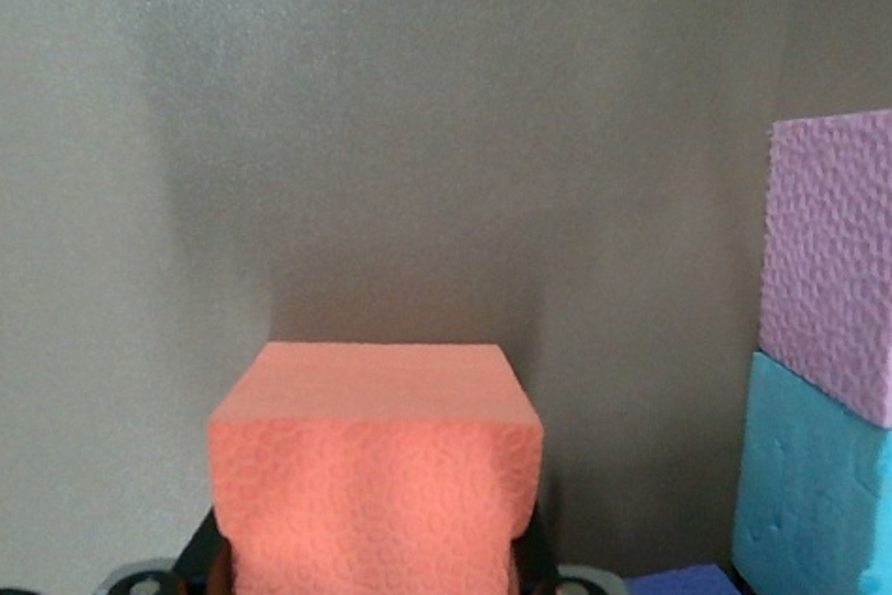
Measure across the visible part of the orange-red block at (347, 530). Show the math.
Real size: about 5.4 cm
Opposite edges: (223, 530), (522, 530)
Apparent size = 522 - 223 = 299 px
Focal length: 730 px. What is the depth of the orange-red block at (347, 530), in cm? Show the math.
Distance from the camera = focal length * real size / apparent size = 730 * 5.4 / 299 = 13.2 cm
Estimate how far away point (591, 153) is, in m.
0.181
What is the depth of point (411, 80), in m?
0.176
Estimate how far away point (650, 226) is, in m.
0.185
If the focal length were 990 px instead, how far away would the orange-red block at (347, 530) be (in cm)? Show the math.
Distance from the camera = focal length * real size / apparent size = 990 * 5.4 / 299 = 17.9 cm
